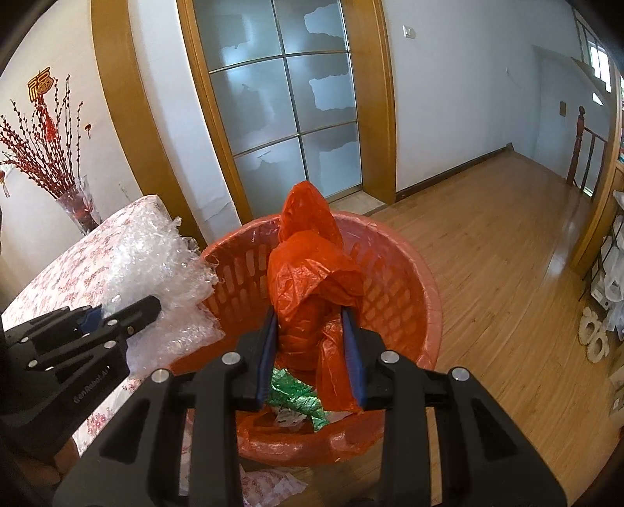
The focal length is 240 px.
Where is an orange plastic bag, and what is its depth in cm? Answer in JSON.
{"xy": [312, 277], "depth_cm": 10.6}
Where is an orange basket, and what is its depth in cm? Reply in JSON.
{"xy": [401, 307], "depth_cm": 25.2}
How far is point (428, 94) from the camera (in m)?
1.25
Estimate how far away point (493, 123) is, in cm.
181.8
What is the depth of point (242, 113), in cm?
111.2
